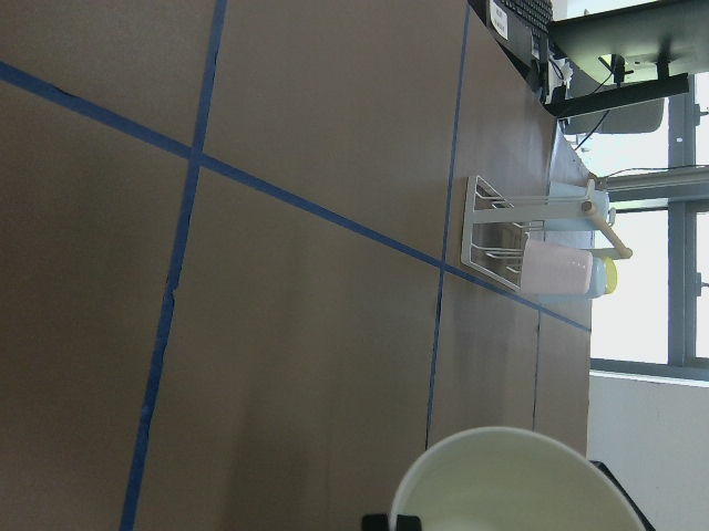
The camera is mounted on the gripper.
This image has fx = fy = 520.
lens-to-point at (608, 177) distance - 133 centimeters
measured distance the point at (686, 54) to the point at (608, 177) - 35 centimeters
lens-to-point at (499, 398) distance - 84 centimeters
